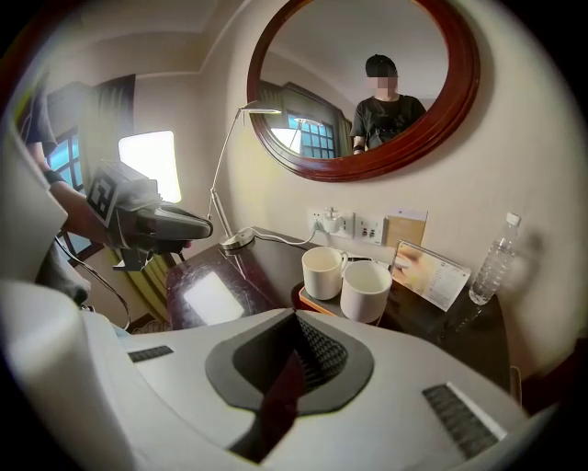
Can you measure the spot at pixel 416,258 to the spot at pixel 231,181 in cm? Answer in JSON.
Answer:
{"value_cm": 105.7}
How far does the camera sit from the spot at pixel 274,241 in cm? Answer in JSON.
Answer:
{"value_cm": 63.0}
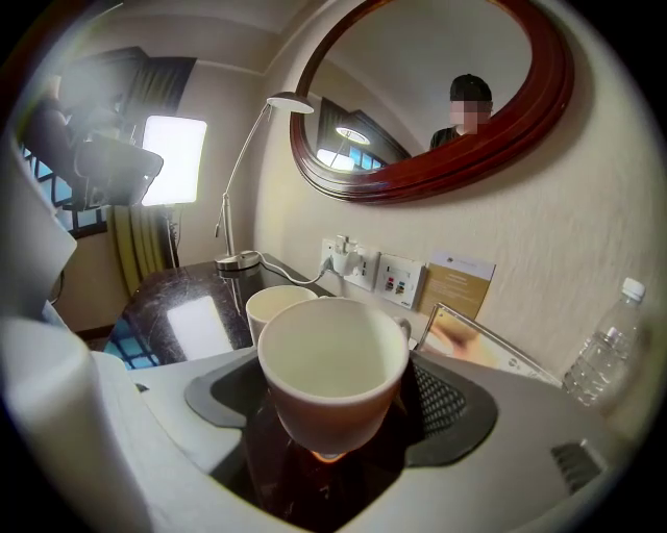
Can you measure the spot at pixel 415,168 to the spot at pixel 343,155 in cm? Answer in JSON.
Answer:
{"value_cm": 19.2}
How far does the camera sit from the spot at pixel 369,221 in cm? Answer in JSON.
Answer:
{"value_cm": 32.2}
